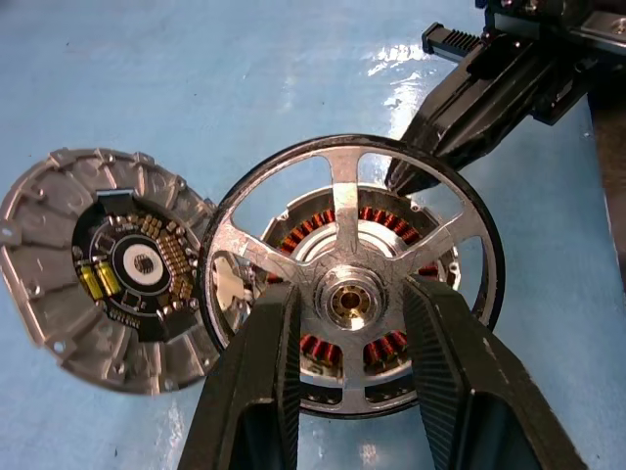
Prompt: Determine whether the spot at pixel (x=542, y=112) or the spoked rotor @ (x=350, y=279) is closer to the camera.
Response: The spoked rotor @ (x=350, y=279)

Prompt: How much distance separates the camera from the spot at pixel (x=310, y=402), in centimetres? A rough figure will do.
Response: 11 centimetres

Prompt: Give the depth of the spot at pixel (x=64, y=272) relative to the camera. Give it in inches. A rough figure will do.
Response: 4 inches

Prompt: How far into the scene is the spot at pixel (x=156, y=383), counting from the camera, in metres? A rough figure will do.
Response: 0.12 metres

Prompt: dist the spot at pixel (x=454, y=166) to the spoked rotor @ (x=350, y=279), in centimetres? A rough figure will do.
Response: 7 centimetres

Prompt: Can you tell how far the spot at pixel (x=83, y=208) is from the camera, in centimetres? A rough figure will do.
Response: 12 centimetres

